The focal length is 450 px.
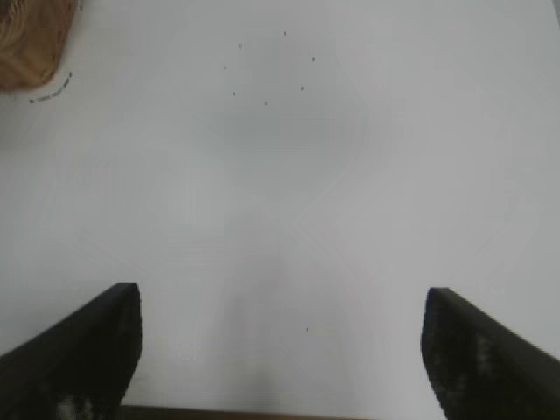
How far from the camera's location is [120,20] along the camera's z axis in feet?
1.57

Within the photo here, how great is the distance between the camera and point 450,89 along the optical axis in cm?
42.2

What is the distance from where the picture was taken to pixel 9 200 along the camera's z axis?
379 millimetres

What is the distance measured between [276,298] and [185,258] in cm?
7.8

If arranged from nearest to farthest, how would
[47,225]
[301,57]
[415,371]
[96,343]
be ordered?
[96,343] < [415,371] < [47,225] < [301,57]

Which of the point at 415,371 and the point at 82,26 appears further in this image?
the point at 82,26

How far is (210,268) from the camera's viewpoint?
34.6 centimetres

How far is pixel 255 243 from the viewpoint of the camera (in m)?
0.35

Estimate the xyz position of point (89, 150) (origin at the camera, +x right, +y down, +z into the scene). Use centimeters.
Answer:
(-17.2, -4.5, 40.3)

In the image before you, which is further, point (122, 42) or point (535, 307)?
point (122, 42)

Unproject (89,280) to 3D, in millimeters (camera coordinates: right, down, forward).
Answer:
(-147, 61, 344)

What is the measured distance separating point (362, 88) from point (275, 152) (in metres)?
0.11

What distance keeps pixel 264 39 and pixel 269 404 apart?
1.111ft

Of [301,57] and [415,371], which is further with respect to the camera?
[301,57]

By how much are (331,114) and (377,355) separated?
0.21m

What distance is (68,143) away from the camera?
1.334ft

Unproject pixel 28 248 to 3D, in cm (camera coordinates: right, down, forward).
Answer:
(-20.1, 3.8, 35.8)

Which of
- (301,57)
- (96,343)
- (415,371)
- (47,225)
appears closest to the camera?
(96,343)

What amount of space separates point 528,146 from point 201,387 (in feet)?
1.08

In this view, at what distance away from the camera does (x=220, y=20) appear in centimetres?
47.2

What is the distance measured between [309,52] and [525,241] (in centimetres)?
26.0

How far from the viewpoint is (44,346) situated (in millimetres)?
85

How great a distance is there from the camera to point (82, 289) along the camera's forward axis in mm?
341
